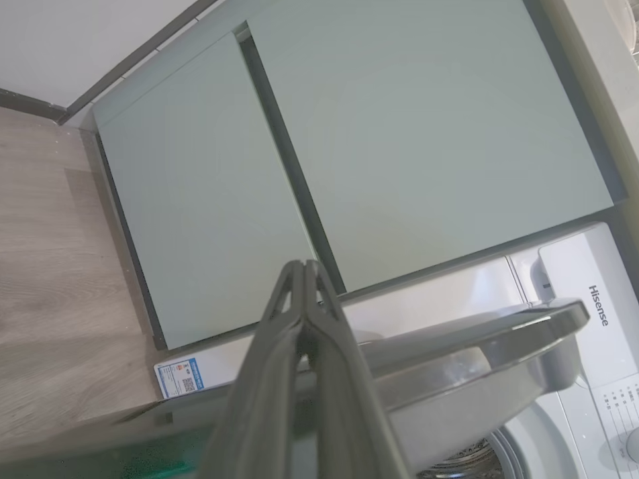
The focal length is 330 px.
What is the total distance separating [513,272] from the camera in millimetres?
456

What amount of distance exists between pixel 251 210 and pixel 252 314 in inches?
7.36

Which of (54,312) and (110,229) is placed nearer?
(54,312)

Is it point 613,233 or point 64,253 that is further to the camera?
point 64,253

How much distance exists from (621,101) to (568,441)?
0.436 metres

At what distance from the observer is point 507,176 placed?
448 millimetres

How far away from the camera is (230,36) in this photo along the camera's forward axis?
0.586 meters

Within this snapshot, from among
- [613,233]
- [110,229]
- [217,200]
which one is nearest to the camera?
[613,233]

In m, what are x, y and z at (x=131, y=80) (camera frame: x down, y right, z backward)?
(-0.339, -0.400, -0.676)

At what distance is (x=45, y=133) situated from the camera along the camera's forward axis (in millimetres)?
718

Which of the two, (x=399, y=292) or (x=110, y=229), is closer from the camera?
(x=399, y=292)

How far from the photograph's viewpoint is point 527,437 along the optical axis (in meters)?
0.459

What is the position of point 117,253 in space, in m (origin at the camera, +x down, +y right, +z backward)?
(0.036, -0.494, -0.793)

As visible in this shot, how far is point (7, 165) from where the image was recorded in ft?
2.057

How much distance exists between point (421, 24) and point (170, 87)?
1.571 feet

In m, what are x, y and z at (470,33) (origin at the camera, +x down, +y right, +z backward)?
(-0.286, 0.209, -0.448)

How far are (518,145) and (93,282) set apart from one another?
2.764 feet

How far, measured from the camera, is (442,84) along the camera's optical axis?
46.4 cm

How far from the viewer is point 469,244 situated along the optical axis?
46.4 centimetres

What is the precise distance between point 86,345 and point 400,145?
707 millimetres

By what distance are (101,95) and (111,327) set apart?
52.0cm

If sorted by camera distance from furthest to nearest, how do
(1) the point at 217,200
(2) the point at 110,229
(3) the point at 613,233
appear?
(2) the point at 110,229
(1) the point at 217,200
(3) the point at 613,233

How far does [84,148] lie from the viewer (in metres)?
0.805
